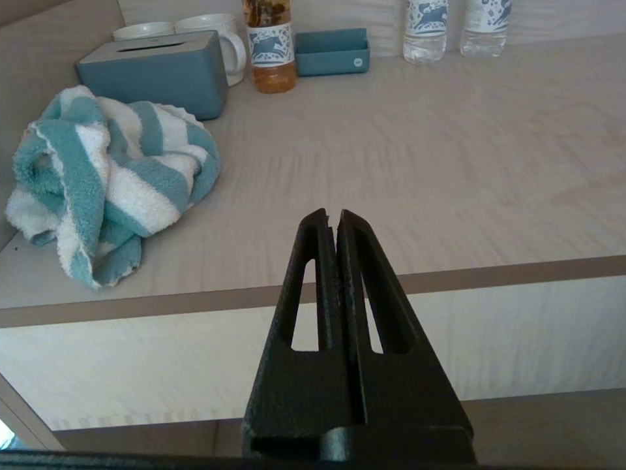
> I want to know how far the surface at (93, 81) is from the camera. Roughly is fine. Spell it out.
Fifty centimetres
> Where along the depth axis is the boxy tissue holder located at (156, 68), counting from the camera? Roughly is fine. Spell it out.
Fifty centimetres
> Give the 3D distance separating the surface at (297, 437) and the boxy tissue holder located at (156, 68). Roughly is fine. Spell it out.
Fifty-two centimetres
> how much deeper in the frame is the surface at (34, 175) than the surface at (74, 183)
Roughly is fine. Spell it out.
Five centimetres
